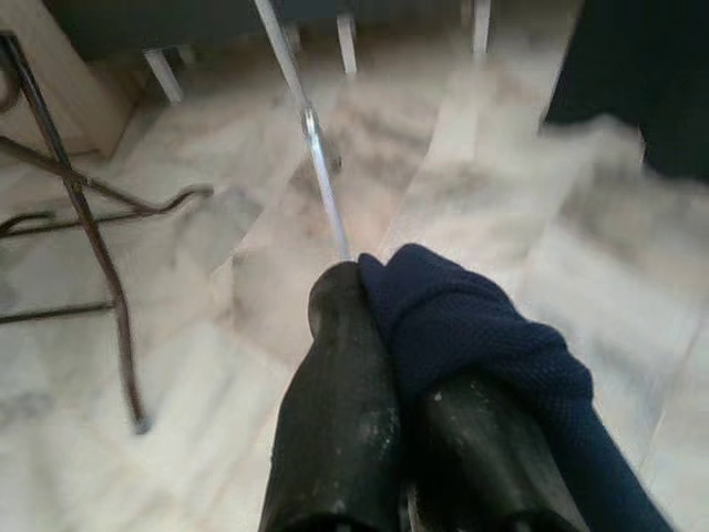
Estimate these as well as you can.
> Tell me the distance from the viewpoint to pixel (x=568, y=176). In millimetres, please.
Looks like 969 mm.
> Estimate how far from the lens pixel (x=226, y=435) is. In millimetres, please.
About 757 mm.
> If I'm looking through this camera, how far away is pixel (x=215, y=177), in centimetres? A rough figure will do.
Roughly 116 cm.
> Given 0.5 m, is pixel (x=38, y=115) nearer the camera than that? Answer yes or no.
no
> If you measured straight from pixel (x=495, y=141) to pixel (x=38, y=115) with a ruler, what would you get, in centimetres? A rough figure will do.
I get 92 cm.
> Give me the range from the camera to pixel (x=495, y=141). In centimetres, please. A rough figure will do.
The camera is 107 cm from pixel (x=495, y=141).
